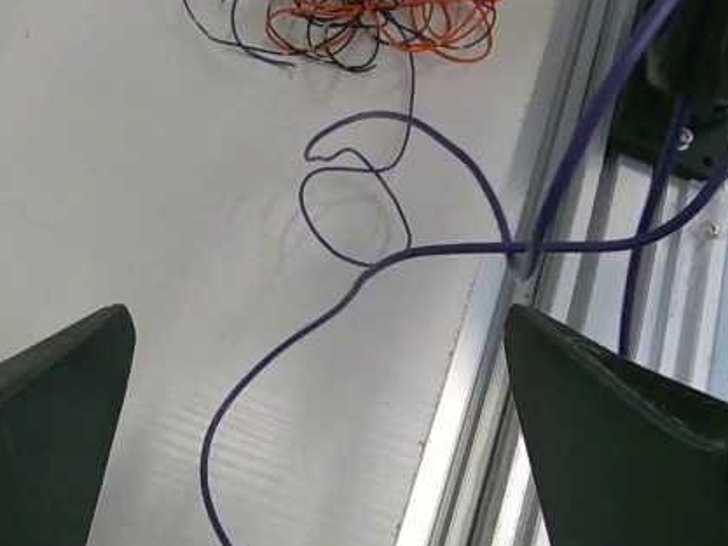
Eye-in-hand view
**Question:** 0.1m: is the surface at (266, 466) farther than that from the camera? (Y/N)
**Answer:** Y

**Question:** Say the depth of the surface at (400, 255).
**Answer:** ~0.342m

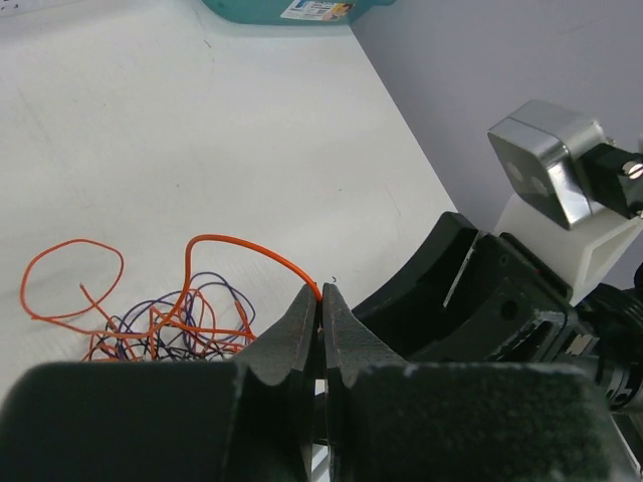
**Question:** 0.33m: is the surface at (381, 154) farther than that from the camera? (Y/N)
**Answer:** Y

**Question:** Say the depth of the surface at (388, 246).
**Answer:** ~0.542m

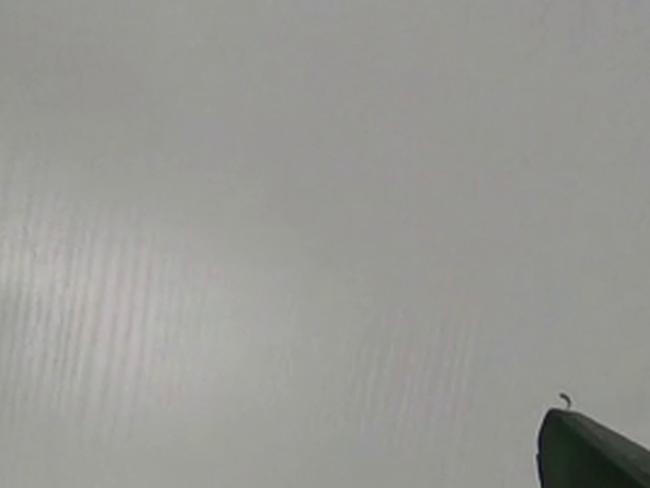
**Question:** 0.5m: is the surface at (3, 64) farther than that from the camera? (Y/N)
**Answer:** N

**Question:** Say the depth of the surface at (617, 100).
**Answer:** ~0.405m

